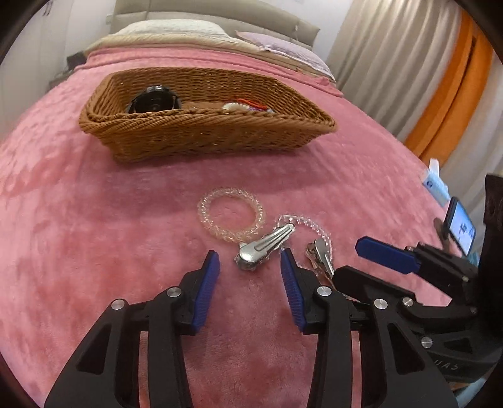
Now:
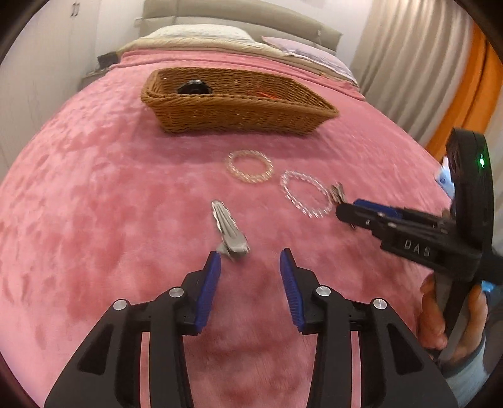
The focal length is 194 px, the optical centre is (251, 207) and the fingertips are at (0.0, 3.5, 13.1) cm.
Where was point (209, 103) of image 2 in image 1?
[170, 125]
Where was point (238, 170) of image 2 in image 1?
[216, 224]
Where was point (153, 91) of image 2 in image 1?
[97, 109]
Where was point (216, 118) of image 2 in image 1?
[182, 141]
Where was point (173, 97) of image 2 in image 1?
[120, 119]
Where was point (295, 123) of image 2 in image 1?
[284, 139]
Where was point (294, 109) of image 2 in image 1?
[285, 125]
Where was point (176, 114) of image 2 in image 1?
[127, 142]
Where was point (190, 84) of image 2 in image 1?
[149, 92]
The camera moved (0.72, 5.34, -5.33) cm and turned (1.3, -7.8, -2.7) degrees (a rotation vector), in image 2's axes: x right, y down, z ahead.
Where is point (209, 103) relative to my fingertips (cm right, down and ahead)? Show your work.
Same point in image 1: (170, 125)
Lens distortion: too large to triangulate
Estimated depth ~ 18.4 cm
Right of the camera ~ -4.6 cm
Down from the camera ~ -11.3 cm
Offset = (right, down, depth) - fingertips = (-4.6, -11.3, 18.4) - (0.0, 3.5, 13.1) = (-4.6, -14.8, 5.3) cm
Between the fingers? no
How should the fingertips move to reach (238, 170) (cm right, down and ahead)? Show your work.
Same point in image 1: (216, 224)
Lens distortion: small
Without the rotation = (216, 224) rotated by (-1.3, 7.8, 2.7) degrees = (242, 227)
Parallax in y = 227 - 170 = 57 px
Pixels from centre = 227 - 207 = 20 px
Depth = (focal length * move down - pixels from centre * move ahead) / parallax = (194 * 5.34 - 20 * (-5.33)) / 57 = (1035.96 - (-106.6)) / 57 = 1142.56 / 57 = 20.0 cm
Right of the camera ~ -1.5 cm
Down from the camera ~ -4.0 cm
Offset = (right, down, depth) - fingertips = (-1.5, -4.0, 20.0) - (0.0, 3.5, 13.1) = (-1.5, -7.5, 6.9) cm
Between the fingers? no
